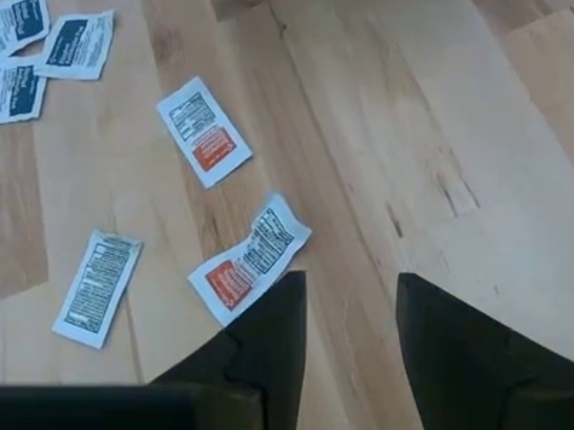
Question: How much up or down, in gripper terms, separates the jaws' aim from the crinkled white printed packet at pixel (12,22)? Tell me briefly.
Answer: 67mm up in the tool frame.

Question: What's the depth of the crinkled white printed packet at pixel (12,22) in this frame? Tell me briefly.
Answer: Close to 318mm.

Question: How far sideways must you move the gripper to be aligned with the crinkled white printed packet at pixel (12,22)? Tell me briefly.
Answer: Probably 217mm to the left.

